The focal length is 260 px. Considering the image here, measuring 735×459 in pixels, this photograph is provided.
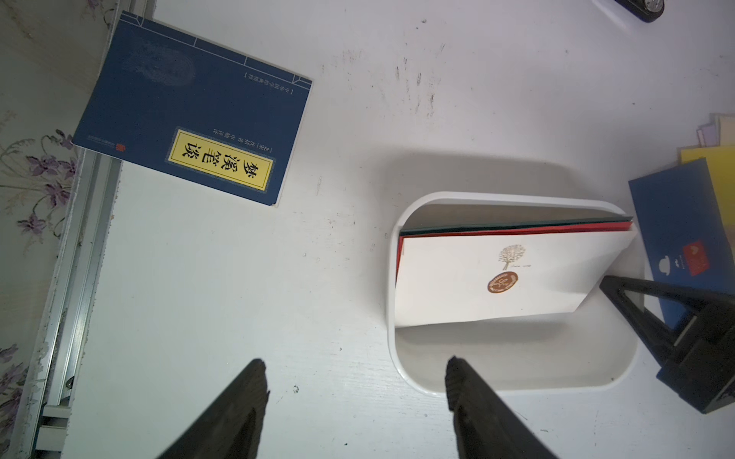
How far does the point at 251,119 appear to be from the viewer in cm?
25.7

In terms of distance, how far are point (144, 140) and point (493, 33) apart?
0.392m

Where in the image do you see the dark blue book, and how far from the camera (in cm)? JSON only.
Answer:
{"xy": [191, 114], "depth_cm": 24.9}

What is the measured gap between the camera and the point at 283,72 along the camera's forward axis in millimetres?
264

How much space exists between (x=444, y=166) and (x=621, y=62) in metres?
0.276

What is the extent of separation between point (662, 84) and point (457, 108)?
11.45 inches

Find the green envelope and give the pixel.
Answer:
(496, 224)

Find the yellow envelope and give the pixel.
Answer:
(707, 153)

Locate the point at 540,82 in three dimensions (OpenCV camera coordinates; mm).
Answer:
(215, -164, 312)

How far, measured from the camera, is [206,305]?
0.832 ft

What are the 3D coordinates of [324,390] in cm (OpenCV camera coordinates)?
(-4.0, 15.9, 26.6)

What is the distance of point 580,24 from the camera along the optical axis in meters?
0.323

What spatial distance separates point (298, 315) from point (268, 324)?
0.100 ft

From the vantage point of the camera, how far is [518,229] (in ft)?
0.709

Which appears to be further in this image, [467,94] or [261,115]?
[467,94]

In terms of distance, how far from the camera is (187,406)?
249 millimetres

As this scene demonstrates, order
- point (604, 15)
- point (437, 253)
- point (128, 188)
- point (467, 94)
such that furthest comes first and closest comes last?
point (604, 15)
point (467, 94)
point (128, 188)
point (437, 253)

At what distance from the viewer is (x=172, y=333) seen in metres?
0.249

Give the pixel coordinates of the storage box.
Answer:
[516,354]

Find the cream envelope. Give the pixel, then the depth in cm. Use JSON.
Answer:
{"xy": [496, 285], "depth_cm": 24.1}

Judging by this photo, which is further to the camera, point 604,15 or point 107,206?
point 604,15

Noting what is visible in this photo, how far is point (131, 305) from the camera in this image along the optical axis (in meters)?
0.245
